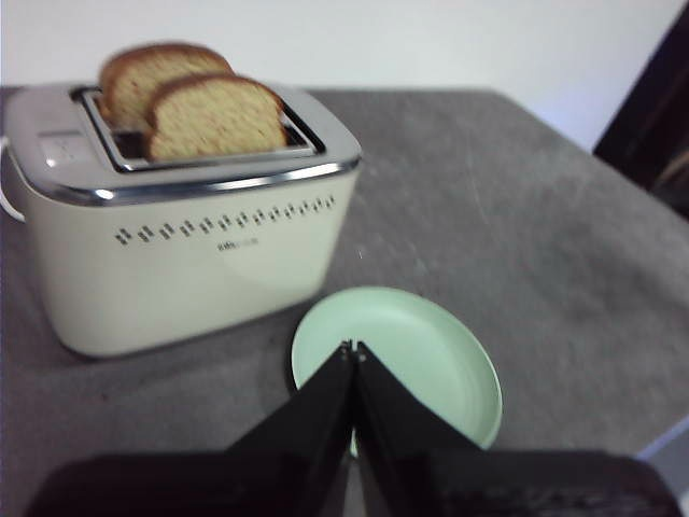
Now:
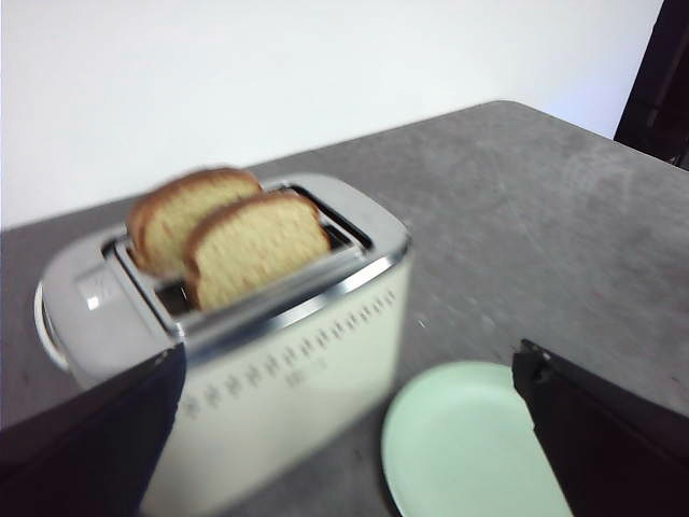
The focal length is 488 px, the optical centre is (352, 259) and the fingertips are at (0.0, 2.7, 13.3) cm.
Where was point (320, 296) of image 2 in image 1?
[265, 178]
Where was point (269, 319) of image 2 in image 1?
[213, 184]
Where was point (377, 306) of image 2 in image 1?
[316, 205]
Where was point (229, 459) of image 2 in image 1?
[151, 305]
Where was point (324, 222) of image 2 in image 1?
[286, 123]
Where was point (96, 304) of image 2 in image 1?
[54, 132]
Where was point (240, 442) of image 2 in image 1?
[165, 292]
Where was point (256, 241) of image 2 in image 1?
[217, 115]
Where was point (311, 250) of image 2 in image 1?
[267, 140]
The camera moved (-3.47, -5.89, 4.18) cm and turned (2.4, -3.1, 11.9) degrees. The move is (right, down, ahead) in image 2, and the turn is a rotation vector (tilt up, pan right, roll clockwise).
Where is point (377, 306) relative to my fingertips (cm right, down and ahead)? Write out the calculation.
In image 1: (316, 205)
Lens distortion: small
Corrected for the turn = (316, 205) rotated by (-2.4, 3.1, -11.9) degrees = (334, 231)
Disparity in y = 231 - 306 = -75 px
Pixels from centre = 231 - 259 = -28 px
Depth = (focal length · move down - pixels from centre · move ahead) / disparity = (488 · (-5.89) - (-28) · 4.18) / (-75) = (-2874.32 - (-117.04)) / (-75) = -2757.28 / (-75) = 36.8 cm
Right of the camera = (x - centre x) · depth / focal length = (377 - 352) · 36.8 / 488 = 1.9 cm
Down from the camera = (y - centre y) · depth / focal length = (306 - 259) · 36.8 / 488 = 3.5 cm
From the fingertips = (right, down, depth) - fingertips = (1.9, 3.5, 36.8) - (0.0, 2.7, 13.3) = (1.9, 0.8, 23.5) cm
Between the fingers? no
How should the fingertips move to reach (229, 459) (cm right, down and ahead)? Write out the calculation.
In image 1: (151, 305)
Lens distortion: small
Corrected for the turn = (151, 305) rotated by (-2.4, 3.1, -11.9) degrees = (195, 362)
Disparity in y = 362 - 459 = -97 px
Pixels from centre = 362 - 259 = 103 px
Depth = (focal length · move down - pixels from centre · move ahead) / disparity = (488 · (-5.89) - 103 · 4.18) / (-97) = (-2874.32 - 430.54) / (-97) = -3304.86 / (-97) = 34.1 cm
Right of the camera = (x - centre x) · depth / focal length = (229 - 352) · 34.1 / 488 = -8.6 cm
Down from the camera = (y - centre y) · depth / focal length = (459 - 259) · 34.1 / 488 = 14.0 cm
From the fingertips = (right, down, depth) - fingertips = (-8.6, 14.0, 34.1) - (0.0, 2.7, 13.3) = (-8.6, 11.3, 20.8) cm
Between the fingers? no
